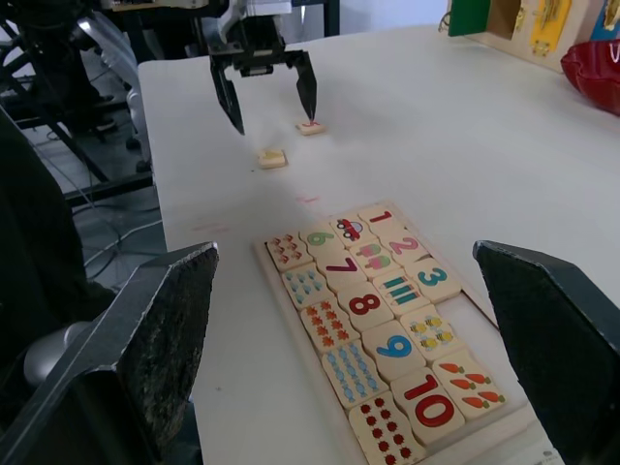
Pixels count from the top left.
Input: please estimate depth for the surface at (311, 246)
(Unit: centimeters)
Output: 30.9
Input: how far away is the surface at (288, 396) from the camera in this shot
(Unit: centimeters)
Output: 21.9
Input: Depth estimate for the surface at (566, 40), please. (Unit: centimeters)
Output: 56.2
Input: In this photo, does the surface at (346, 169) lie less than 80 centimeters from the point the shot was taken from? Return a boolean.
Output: True
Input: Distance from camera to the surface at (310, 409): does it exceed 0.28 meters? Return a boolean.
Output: False
